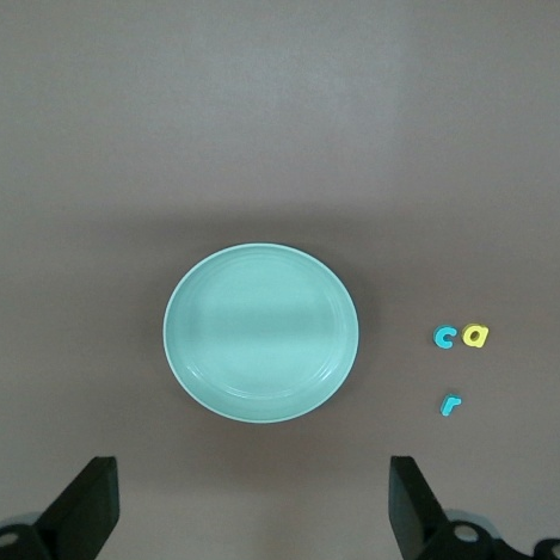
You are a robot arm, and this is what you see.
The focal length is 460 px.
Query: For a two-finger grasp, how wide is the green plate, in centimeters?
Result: Roughly 19.6 cm.
